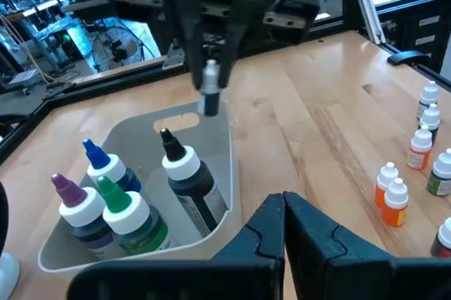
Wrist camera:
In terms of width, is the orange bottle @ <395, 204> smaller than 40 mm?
Yes.
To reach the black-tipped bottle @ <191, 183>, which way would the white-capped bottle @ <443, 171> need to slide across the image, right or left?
Left.
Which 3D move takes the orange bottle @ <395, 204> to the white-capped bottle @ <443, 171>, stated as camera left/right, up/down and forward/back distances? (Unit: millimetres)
Right: 48 mm, up: 26 mm, forward: 12 mm.
